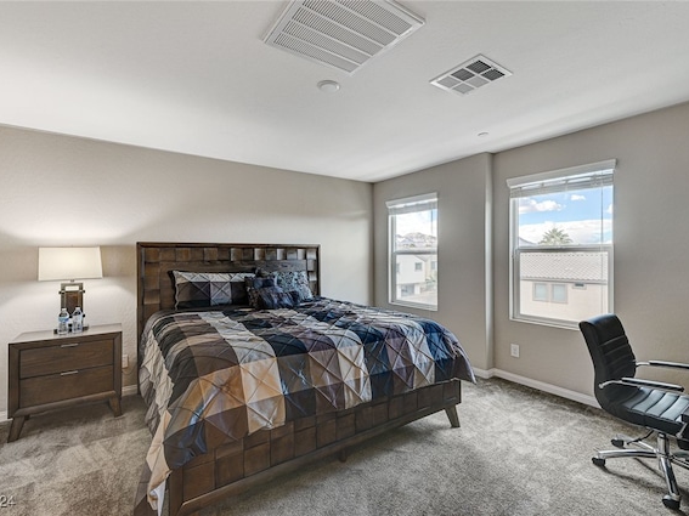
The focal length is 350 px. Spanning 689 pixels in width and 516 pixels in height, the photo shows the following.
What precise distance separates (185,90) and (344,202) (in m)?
2.98

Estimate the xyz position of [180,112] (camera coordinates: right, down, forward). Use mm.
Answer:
(-1289, -1143, 2678)

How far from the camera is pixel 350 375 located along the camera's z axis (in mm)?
2150

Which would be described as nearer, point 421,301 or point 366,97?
point 366,97

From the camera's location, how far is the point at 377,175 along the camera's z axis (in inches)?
193

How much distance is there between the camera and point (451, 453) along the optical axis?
2373mm

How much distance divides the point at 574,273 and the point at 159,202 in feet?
13.7

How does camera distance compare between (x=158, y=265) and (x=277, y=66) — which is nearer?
(x=277, y=66)

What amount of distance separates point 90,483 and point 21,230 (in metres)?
2.24

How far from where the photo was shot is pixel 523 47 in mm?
1925

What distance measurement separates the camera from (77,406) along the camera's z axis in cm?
279

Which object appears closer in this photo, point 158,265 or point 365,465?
point 365,465

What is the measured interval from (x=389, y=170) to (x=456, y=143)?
120 cm

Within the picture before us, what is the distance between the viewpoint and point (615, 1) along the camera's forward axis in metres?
1.59

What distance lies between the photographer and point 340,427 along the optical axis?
2172 mm

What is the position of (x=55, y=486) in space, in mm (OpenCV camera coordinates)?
(-1684, 1328, 1968)

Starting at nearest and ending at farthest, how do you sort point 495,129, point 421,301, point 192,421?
1. point 192,421
2. point 495,129
3. point 421,301

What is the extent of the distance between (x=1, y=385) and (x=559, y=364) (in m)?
4.97

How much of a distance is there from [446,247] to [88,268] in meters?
3.68

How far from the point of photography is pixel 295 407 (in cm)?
192

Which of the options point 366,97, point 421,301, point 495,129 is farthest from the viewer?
point 421,301

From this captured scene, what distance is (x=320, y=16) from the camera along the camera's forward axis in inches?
63.3

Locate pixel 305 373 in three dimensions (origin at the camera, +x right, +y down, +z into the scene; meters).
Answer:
(-0.23, 0.67, 2.00)
